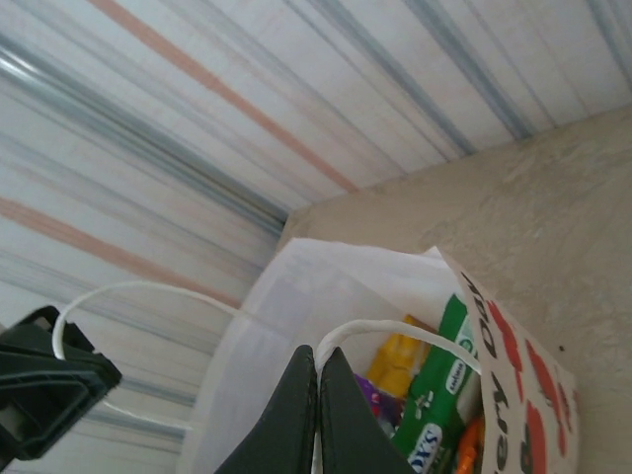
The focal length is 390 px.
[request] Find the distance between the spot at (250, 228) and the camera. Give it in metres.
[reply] 1.007 m
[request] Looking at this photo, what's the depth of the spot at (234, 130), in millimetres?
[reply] 757 mm
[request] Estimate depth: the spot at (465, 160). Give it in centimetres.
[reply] 60.7 cm
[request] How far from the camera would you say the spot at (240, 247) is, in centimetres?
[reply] 98.5 cm
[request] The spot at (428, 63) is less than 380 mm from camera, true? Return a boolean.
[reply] False
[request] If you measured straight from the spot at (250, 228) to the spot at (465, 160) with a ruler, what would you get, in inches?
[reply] 22.7 in
